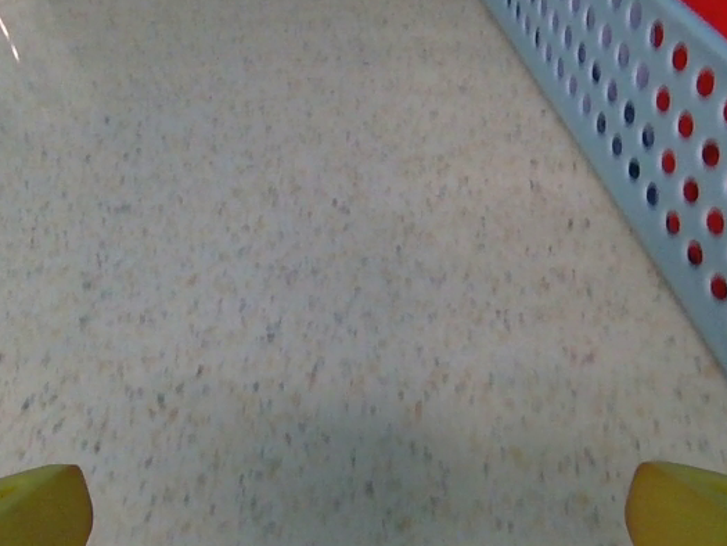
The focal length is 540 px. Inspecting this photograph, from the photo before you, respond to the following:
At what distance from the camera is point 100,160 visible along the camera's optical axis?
26.6 cm

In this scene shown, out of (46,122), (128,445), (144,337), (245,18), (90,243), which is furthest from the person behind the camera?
(245,18)

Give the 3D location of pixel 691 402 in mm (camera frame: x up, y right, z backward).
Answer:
(-42, 106, -175)

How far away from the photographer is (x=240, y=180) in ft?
0.826

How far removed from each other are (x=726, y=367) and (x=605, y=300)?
0.043 m

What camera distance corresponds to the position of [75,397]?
18.2 centimetres

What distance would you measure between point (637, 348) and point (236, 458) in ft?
0.459

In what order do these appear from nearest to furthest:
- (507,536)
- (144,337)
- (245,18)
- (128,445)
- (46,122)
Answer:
(507,536) → (128,445) → (144,337) → (46,122) → (245,18)

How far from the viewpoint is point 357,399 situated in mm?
179

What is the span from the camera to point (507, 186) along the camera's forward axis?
0.242 meters

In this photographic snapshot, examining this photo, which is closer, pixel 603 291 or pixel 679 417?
pixel 679 417

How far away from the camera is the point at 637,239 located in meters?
0.219

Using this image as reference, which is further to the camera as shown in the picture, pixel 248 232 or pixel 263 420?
pixel 248 232

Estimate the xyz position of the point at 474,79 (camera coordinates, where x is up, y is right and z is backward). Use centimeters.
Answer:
(10.4, 5.9, -29.7)

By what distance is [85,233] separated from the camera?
0.233 m

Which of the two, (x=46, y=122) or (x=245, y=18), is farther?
(x=245, y=18)

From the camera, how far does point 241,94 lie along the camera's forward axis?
11.69 inches

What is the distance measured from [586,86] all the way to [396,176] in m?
0.087

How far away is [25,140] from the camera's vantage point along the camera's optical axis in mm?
279

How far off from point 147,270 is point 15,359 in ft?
0.188

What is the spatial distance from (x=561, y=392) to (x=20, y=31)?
1.307ft

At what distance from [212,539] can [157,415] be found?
0.153 ft

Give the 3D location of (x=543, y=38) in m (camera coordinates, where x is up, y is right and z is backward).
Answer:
(0.111, 0.085, -0.262)
